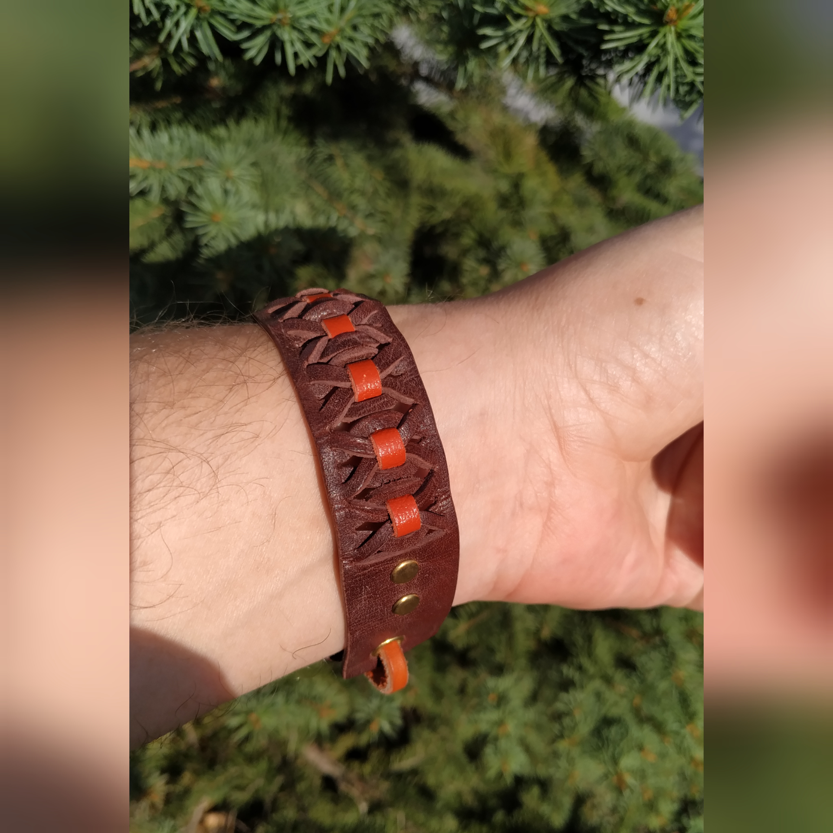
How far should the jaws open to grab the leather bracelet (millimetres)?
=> Edge to edge, the leather bracelet spans 22 mm.
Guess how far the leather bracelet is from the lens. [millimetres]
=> The leather bracelet sits 141 mm from the camera.
